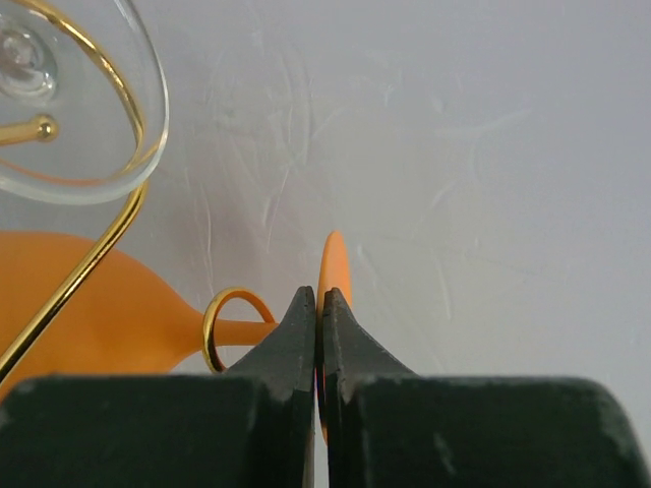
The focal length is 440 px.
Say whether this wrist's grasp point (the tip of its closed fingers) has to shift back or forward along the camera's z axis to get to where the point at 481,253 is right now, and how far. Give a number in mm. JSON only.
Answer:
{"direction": "forward", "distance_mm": 74}

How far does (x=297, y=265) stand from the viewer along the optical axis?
0.27m

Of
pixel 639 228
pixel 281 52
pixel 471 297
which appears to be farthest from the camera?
pixel 281 52

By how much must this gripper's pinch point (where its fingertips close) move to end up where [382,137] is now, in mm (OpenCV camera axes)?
(32, -74, 85)

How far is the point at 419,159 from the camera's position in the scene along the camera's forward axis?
0.23 metres

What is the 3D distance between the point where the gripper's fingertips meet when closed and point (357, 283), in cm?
10.4

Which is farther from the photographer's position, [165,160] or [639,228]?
[165,160]

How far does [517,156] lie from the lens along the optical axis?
21.1cm

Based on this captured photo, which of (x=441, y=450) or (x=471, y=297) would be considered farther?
(x=471, y=297)

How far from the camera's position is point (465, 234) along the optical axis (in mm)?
226

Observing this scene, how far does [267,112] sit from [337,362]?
20.5 centimetres

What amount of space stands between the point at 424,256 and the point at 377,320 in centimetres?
4.6

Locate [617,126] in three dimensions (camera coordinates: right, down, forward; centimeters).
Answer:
(13.0, -5.2, 19.4)

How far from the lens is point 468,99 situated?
21.6cm

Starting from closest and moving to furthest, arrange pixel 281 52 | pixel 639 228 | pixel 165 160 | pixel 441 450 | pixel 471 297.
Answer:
pixel 441 450
pixel 639 228
pixel 471 297
pixel 281 52
pixel 165 160

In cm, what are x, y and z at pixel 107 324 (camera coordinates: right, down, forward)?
(-9.1, 3.4, 18.2)

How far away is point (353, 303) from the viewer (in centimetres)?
25.4

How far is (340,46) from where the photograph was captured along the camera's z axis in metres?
0.24

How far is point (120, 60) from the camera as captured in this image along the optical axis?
0.30 meters

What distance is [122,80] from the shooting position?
297 millimetres

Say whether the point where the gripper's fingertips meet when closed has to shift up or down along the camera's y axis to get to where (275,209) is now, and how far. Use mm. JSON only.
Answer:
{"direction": "up", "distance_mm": 38}

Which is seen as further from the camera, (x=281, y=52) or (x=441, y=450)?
(x=281, y=52)

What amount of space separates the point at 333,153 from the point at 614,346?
0.17m

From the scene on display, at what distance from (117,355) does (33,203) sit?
0.26 meters

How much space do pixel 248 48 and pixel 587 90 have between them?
0.590 feet

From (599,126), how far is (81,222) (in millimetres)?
352

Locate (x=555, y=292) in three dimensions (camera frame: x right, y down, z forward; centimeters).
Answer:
(11.2, 2.4, 21.3)
